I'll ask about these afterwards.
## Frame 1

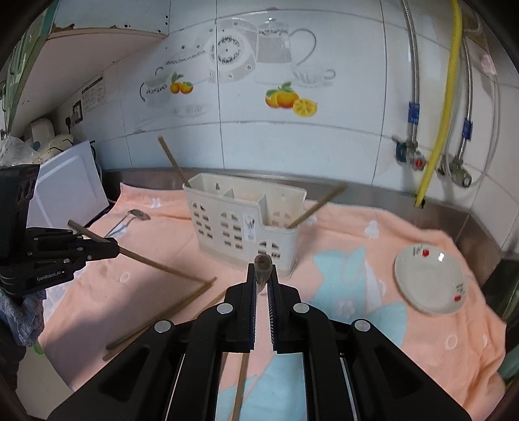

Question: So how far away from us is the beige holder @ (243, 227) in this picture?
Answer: ~29.3cm

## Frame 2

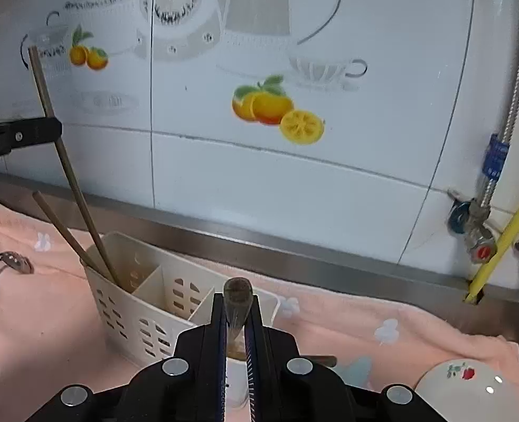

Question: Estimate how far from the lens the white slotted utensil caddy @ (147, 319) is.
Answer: ~26.8cm

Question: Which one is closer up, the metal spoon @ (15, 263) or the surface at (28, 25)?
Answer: the surface at (28, 25)

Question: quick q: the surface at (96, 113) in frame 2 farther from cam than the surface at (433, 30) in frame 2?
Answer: yep

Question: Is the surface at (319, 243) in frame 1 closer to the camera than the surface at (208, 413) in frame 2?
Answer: nope

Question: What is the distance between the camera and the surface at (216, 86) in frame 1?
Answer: ~34.0cm

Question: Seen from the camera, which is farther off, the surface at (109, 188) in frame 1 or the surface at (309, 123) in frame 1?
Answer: the surface at (109, 188) in frame 1

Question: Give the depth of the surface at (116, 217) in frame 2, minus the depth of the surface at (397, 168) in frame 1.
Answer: 8.6cm

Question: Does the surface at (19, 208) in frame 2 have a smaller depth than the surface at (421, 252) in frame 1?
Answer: nope

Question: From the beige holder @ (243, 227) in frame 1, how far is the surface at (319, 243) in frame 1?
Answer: ~18.9cm

